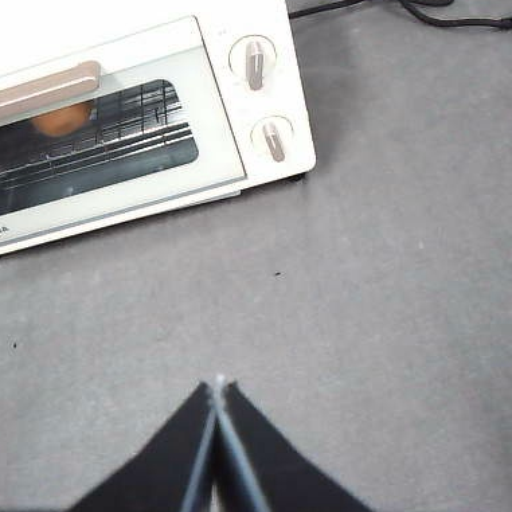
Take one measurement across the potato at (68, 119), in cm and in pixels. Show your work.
Physical size ≈ 4.7 cm
Edges: (36, 130), (90, 113)
Apparent size = √((90 − 36)² + (130 − 113)²) = 57 px
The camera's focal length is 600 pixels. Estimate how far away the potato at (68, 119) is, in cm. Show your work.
Depth = focal length × physical size / apparent size = 600 × 4.7 / 57 = 49.5 cm
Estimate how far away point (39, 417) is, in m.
0.496
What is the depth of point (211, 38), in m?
0.447
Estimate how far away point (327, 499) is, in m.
0.083
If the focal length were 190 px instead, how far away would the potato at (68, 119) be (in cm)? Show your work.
Depth = focal length × physical size / apparent size = 190 × 4.7 / 57 = 15.7 cm
